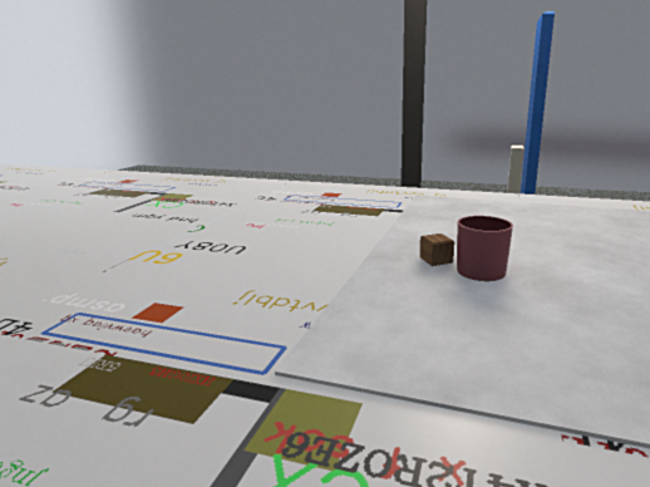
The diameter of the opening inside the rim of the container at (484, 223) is 0.042m.
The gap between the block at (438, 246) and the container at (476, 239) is 0.005m.
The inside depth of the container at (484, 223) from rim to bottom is 0.042m.
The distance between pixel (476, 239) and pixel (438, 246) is 0.044m.
